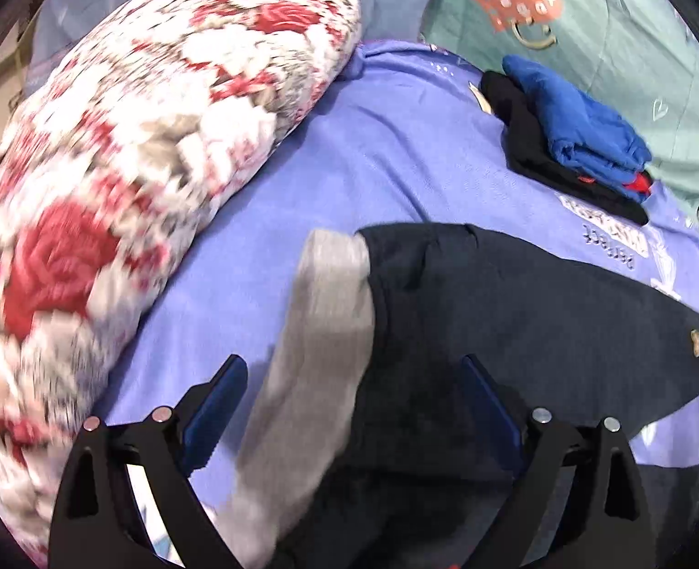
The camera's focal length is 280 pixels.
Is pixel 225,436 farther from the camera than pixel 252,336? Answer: no
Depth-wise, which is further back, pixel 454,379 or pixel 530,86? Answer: pixel 530,86
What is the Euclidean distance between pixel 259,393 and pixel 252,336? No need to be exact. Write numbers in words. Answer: four centimetres
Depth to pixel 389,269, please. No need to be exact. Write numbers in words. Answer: sixteen centimetres
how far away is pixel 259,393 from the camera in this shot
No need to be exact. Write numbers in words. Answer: thirteen centimetres
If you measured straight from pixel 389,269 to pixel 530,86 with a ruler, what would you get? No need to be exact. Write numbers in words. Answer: thirty centimetres
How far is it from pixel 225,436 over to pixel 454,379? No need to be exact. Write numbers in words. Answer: thirteen centimetres
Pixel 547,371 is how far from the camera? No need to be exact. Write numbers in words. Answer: thirteen centimetres
